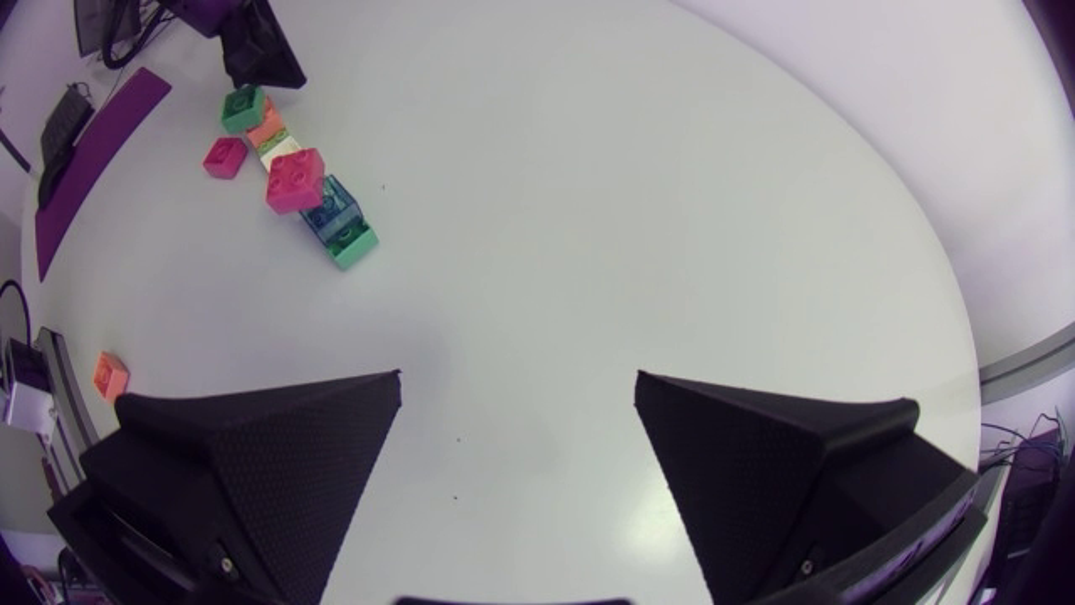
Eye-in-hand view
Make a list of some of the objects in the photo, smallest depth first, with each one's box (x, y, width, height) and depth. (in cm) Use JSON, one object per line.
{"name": "pink toy brick", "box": [265, 148, 59, 65], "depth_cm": 18.3}
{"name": "blue toy brick", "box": [301, 175, 63, 69], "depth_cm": 20.5}
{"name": "green toy brick", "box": [222, 86, 43, 48], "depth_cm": 20.9}
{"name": "green toy brick", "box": [326, 220, 54, 49], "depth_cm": 22.1}
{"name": "pink toy brick", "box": [203, 138, 46, 42], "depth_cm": 24.0}
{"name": "orange toy brick", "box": [245, 97, 41, 53], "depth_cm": 24.2}

